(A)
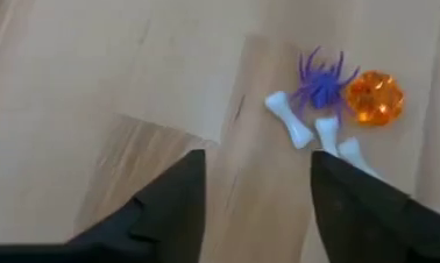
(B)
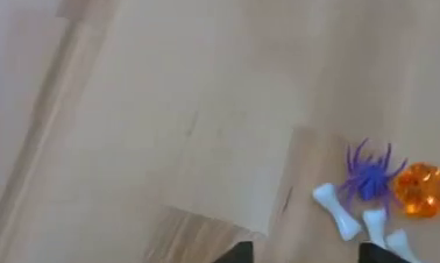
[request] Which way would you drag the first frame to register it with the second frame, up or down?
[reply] down
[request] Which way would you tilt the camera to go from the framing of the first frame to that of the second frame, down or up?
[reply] up
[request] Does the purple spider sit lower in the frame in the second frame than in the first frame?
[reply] yes
